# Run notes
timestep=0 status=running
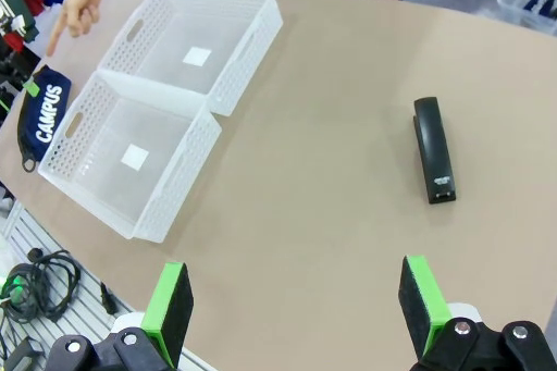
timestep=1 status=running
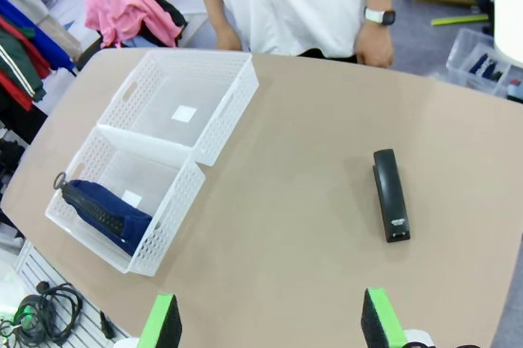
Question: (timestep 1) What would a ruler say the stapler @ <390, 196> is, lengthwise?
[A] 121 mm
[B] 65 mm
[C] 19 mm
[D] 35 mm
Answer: A

